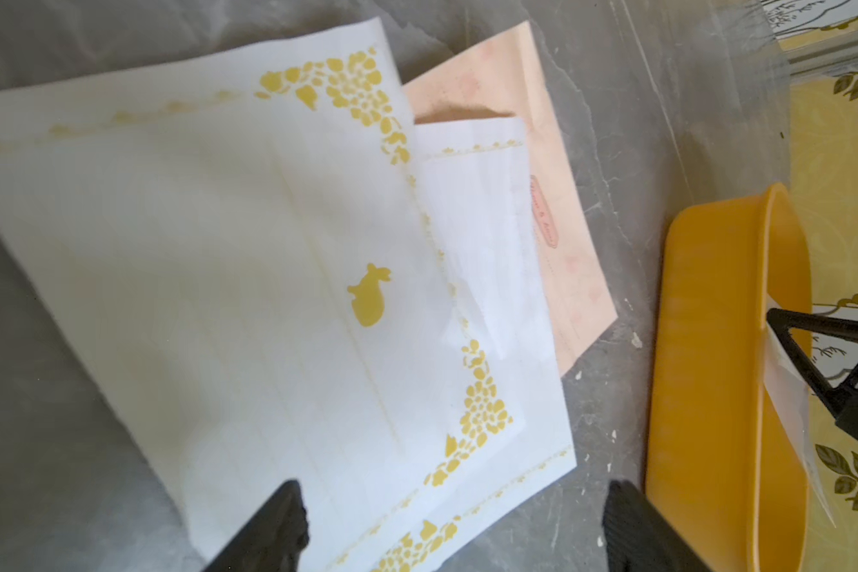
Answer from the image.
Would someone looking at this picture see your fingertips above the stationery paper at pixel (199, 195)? no
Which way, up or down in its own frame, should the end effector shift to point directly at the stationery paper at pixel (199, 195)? up
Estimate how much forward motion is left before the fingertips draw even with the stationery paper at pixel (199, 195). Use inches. 1.7 in
